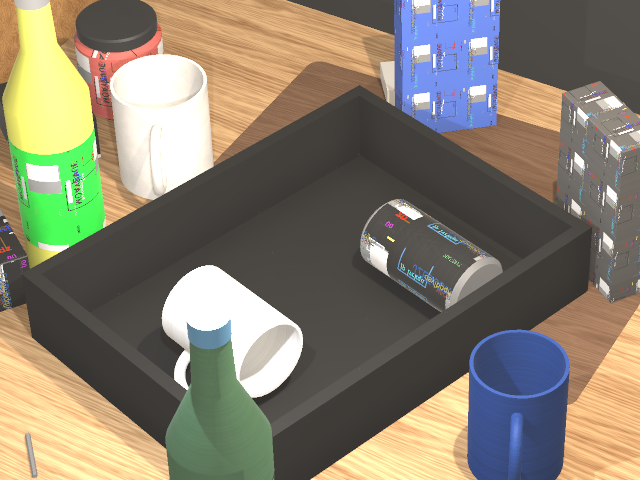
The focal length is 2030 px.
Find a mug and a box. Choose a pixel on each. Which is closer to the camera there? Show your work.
Mug: at (515, 421), depth: about 157.6 cm
Box: at (603, 183), depth: about 175.9 cm
Depths: 157.6 < 175.9
Answer: mug
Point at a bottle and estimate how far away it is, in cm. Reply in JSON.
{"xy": [217, 410], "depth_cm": 140.3}
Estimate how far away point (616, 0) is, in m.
2.25
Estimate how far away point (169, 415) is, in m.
1.66
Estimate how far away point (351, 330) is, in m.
1.80
